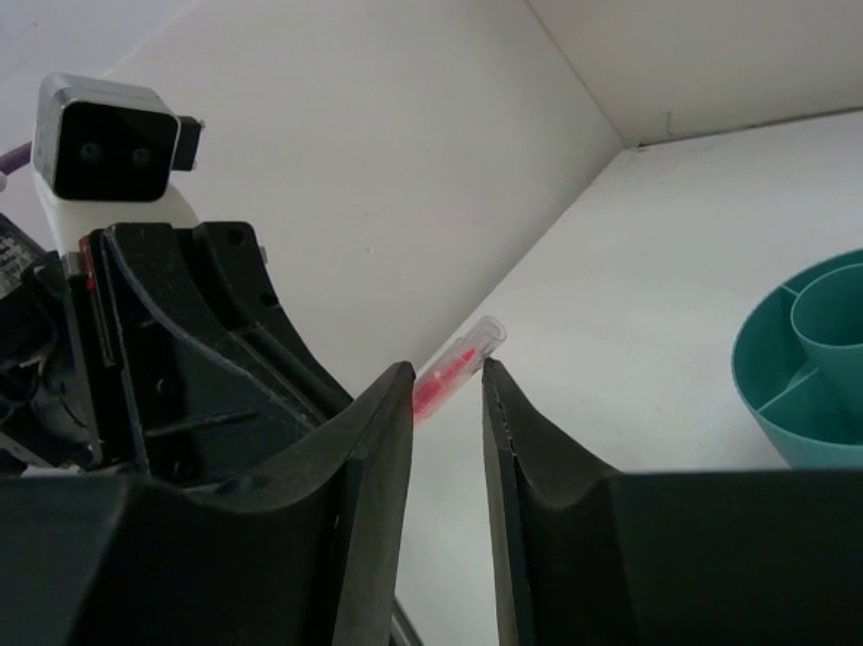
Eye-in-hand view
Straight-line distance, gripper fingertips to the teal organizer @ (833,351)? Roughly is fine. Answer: Looks like 9 inches.
